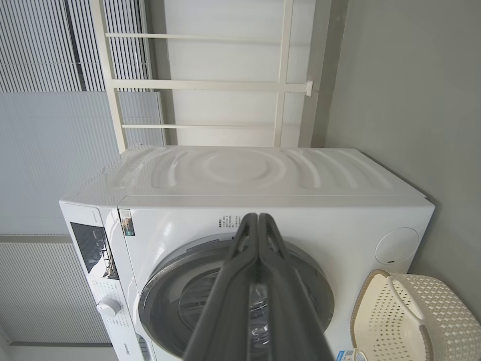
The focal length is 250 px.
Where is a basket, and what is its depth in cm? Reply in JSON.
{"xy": [410, 296], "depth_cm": 45.0}
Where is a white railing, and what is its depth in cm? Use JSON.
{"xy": [281, 86], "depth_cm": 108.2}
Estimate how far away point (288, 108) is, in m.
1.21
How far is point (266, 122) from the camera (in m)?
1.21
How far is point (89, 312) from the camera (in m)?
1.86
